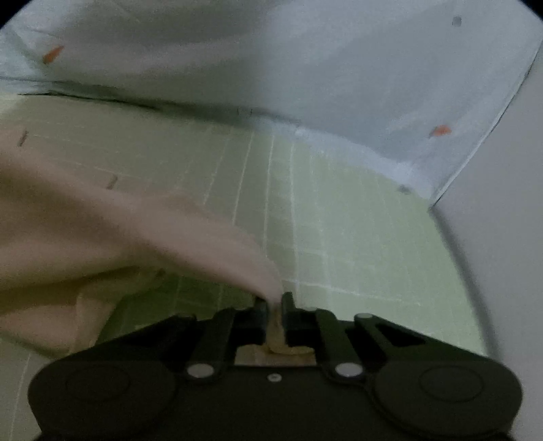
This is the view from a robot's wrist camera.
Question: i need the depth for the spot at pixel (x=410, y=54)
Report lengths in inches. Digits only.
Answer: 11

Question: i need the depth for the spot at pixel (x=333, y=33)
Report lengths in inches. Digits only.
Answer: 11

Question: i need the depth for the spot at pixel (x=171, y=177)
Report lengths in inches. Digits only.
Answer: 9

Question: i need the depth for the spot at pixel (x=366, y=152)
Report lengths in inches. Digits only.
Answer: 17

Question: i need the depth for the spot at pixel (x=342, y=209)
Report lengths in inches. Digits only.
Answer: 12

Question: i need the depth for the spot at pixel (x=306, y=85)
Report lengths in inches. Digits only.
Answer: 13

